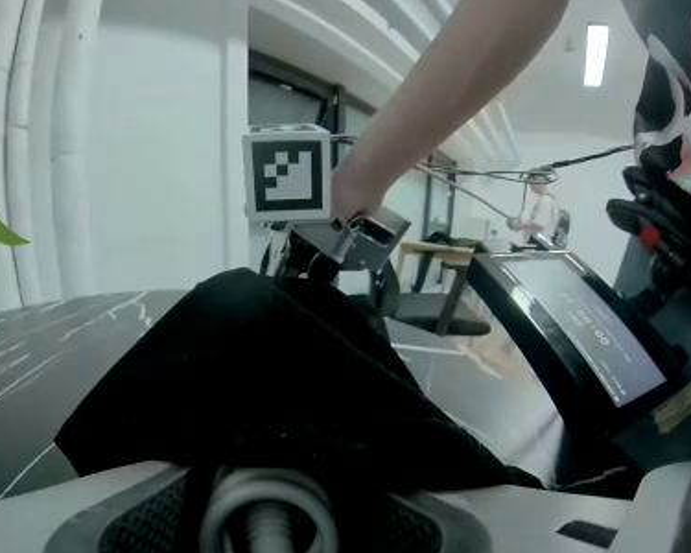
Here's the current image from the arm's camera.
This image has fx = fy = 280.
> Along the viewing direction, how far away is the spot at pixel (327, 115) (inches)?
70.7 inches
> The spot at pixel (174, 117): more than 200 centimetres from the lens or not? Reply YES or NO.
NO
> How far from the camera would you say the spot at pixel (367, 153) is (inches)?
10.3 inches
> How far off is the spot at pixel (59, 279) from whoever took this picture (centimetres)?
43.3 centimetres
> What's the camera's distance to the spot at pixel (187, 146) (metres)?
0.827 metres
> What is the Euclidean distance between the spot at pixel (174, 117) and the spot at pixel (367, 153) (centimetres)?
87.6 centimetres
